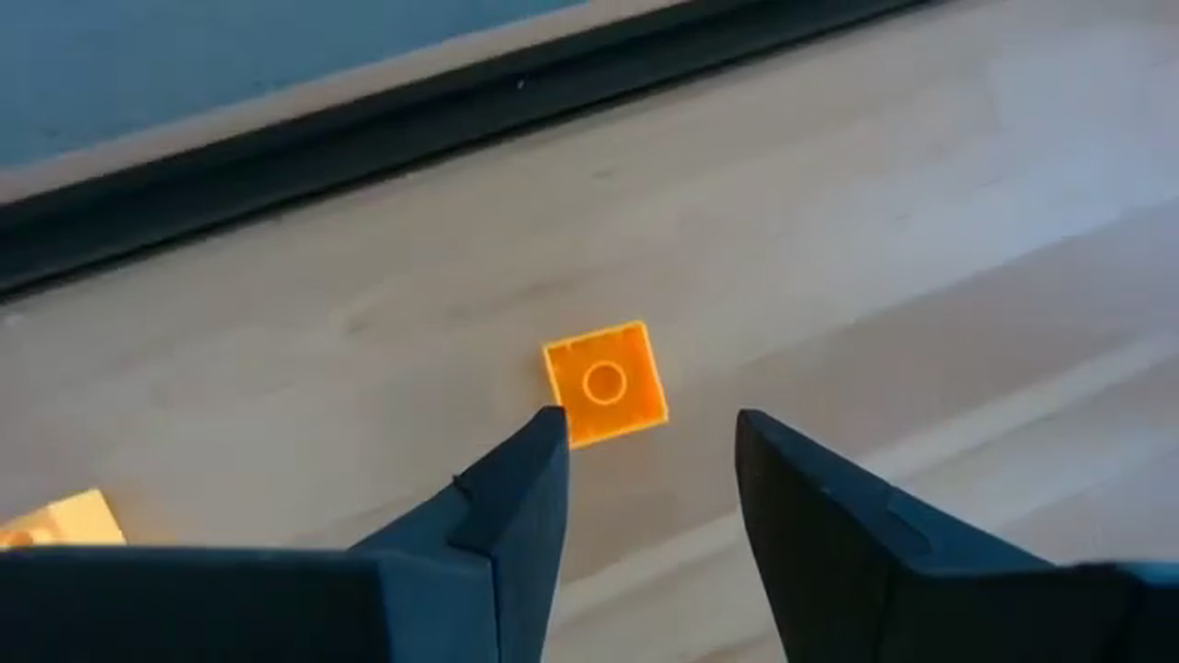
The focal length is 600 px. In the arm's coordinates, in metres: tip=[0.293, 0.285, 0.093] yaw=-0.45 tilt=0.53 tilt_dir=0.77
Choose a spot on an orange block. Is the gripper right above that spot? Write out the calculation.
Orange block: pixel (607, 385)
Spot straight below the gripper: (577, 434)
Gap right in the image: about 0.008 m
Gap up in the image: about 0.015 m
Image right, in the arm's axes = (cos(yaw), sin(yaw)) = (cos(-0.45), sin(-0.45)) = (0.900, -0.435)
Image up, in the arm's axes = (-sin(yaw), cos(yaw)) = (0.435, 0.900)
Move = gap right * image right + gap up * image up = 0.008 * (0.900, -0.435) + 0.015 * (0.435, 0.900) = (0.014, 0.010) m
Target = tip + move = (0.293, 0.285) + (0.014, 0.010) = (0.307, 0.295) m
Distance to move = sqrt(0.014^2 + 0.010^2) = 0.017 m
Lined up (within 0.02 m)? 0.017 < 0.02, so yes
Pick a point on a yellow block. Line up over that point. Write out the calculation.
Yellow block: pixel (56, 525)
Spot straight below the gripper: (577, 434)
Gap right in the image: about -0.143 m
Gap up in the image: about -0.024 m
Image right, in the arm's axes = (cos(yaw), sin(yaw)) = (cos(-0.45), sin(-0.45)) = (0.900, -0.435)
Image up, in the arm's axes = (-sin(yaw), cos(yaw)) = (0.435, 0.900)
Move = gap right * image right + gap up * image up = -0.143 * (0.900, -0.435) + (-0.024) * (0.435, 0.900) = (-0.139, 0.041) m
Target = tip + move = (0.293, 0.285) + (-0.139, 0.041) = (0.154, 0.326) m
Distance to move = sqrt((-0.139)^2 + 0.041^2) = 0.145 m
Lined up before the move (within 0.02 m)? 0.145 >= 0.02, so no
